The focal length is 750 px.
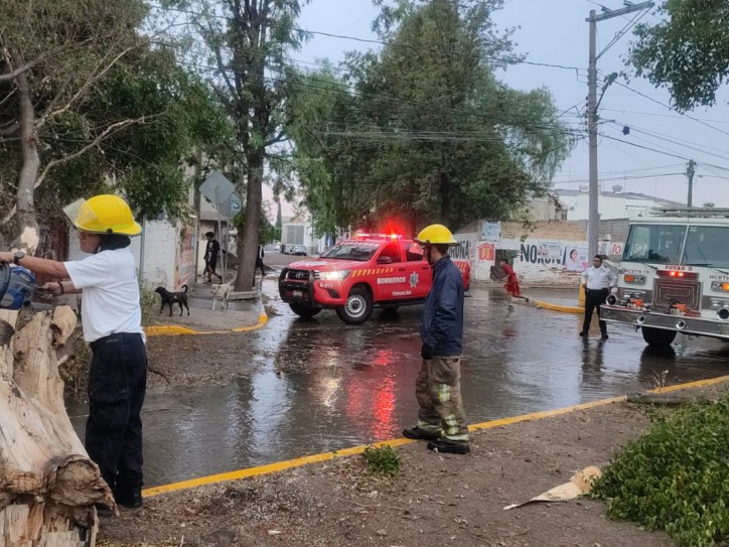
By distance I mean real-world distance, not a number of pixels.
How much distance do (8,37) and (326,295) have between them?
7933 millimetres

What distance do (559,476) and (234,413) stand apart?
322 centimetres

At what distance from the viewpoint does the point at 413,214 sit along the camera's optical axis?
103 feet

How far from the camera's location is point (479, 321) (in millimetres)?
16565

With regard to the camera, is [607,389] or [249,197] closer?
[607,389]

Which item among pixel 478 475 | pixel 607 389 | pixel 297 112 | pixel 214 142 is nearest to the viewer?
pixel 478 475

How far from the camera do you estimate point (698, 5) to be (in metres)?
14.0

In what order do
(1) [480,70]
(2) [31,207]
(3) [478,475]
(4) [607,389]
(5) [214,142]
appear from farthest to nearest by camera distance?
1. (1) [480,70]
2. (5) [214,142]
3. (4) [607,389]
4. (2) [31,207]
5. (3) [478,475]

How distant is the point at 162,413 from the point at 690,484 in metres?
4.62

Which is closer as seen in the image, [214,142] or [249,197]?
[214,142]

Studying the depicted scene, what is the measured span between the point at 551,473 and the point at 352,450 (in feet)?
4.90

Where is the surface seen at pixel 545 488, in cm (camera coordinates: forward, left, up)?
(521, -125, -148)

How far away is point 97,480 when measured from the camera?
10.4 ft

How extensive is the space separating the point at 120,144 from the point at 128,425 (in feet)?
23.1

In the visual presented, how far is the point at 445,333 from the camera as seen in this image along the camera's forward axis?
585 centimetres

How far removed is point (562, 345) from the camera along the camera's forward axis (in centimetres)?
1338

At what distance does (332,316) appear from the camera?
16.5 m

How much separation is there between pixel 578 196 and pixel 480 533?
70243 mm

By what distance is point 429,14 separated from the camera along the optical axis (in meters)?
28.4

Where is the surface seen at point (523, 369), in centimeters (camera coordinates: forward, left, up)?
(1059, -223, -134)

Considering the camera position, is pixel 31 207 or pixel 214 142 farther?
pixel 214 142

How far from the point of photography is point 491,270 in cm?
3243

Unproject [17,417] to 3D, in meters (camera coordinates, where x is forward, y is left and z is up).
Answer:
(3.61, 1.67, -0.69)
